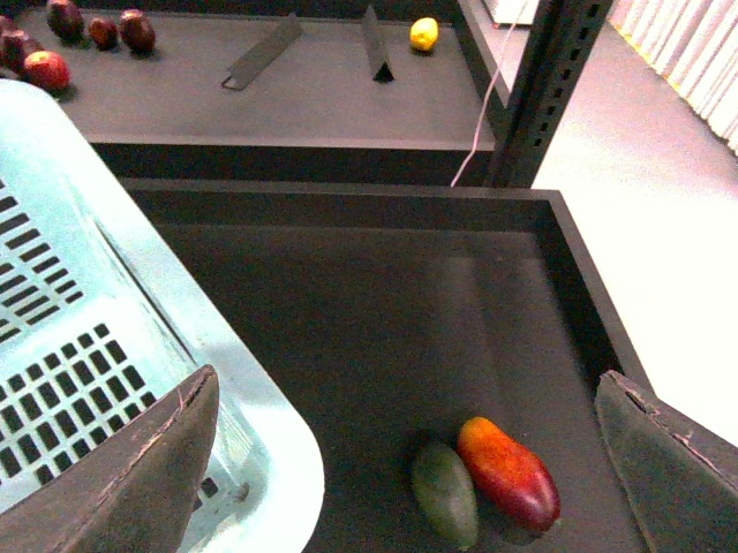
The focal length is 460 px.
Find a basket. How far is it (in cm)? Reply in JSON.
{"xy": [108, 323], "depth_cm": 38.2}
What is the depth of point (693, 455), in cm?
7.3
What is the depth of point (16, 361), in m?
0.361
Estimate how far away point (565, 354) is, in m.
0.606
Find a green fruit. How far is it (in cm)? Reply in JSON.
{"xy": [442, 480], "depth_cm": 44.2}
